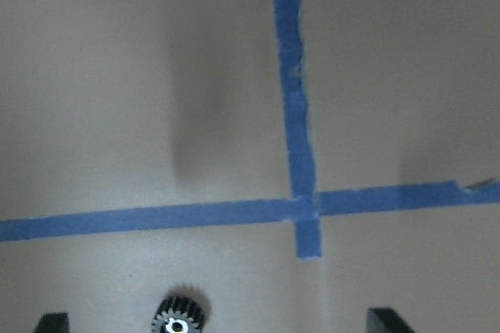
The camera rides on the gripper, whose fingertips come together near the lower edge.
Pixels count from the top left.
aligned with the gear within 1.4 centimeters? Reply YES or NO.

NO

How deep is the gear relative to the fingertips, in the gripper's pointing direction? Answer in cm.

4.9

